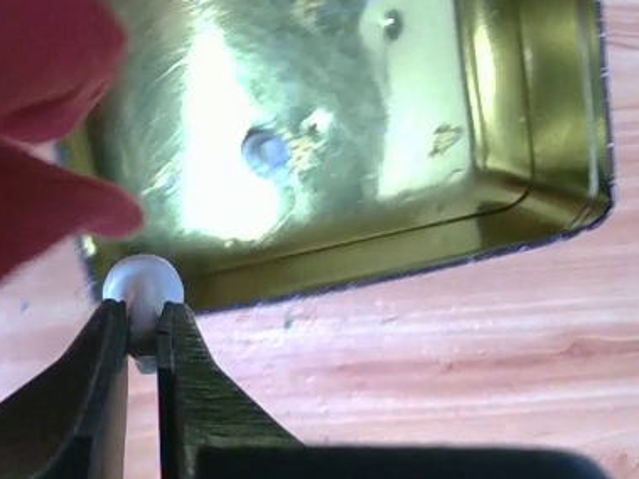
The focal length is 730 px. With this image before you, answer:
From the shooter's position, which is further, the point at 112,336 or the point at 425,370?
the point at 425,370

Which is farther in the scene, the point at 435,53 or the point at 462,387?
the point at 462,387

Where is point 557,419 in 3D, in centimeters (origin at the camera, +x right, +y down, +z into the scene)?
(9.7, 7.6, 33.2)

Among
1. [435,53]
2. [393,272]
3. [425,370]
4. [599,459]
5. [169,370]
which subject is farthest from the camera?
[599,459]

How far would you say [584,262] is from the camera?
1.044 ft

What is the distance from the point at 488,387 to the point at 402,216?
8.5cm

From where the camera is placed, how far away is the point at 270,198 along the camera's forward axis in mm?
276

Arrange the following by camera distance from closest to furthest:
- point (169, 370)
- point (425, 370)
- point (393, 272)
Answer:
point (169, 370) → point (393, 272) → point (425, 370)

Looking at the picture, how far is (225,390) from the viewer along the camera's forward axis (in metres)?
0.09

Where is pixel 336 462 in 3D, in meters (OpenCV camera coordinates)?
(0.001, 0.010, 0.034)

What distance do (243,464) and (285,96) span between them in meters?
0.24

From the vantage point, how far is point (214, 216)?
0.894 ft

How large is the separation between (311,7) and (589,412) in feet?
0.68

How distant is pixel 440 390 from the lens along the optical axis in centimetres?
31.5

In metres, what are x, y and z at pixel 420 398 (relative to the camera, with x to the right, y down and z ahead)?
(0.040, 0.066, 0.314)

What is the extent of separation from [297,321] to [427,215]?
0.213ft

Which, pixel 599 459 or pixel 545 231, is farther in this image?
pixel 599 459

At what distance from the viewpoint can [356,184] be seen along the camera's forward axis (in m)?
0.28

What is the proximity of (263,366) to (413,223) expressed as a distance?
0.08m

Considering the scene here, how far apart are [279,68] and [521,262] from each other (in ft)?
0.41

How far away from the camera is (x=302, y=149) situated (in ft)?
0.90

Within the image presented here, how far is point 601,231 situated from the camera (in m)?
0.32

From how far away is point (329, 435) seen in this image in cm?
30.8
